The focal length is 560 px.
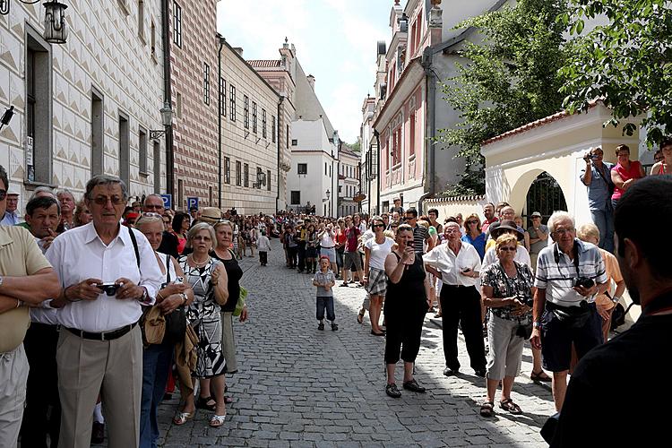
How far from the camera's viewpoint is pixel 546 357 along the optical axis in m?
4.88

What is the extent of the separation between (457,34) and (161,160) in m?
11.3

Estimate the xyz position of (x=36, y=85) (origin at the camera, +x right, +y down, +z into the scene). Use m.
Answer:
(-4.63, -2.14, 8.70)

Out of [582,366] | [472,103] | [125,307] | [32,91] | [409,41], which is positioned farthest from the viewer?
[409,41]

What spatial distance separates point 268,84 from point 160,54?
23.7 meters

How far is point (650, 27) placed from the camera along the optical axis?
23.9ft

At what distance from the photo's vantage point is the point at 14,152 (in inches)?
295

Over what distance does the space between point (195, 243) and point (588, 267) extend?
3467 millimetres

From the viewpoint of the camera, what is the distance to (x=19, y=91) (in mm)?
7637

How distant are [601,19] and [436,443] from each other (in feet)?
51.9

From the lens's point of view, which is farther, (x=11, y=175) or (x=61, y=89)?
(x=61, y=89)

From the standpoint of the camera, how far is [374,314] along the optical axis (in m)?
9.37

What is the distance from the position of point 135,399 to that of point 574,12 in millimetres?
8216

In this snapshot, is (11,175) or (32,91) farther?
(32,91)

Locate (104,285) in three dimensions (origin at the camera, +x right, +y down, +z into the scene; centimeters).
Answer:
(-140, 37, 340)

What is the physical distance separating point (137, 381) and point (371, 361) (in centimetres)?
439

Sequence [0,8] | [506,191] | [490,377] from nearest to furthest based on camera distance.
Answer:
1. [490,377]
2. [0,8]
3. [506,191]

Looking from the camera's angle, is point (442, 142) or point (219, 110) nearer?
point (442, 142)

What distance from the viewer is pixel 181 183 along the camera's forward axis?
22.8m

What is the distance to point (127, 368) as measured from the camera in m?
3.58

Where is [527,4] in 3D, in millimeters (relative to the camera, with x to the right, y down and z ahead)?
(5324, -6097, 15648)

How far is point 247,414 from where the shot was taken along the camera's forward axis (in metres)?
5.42

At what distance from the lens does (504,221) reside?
291 inches
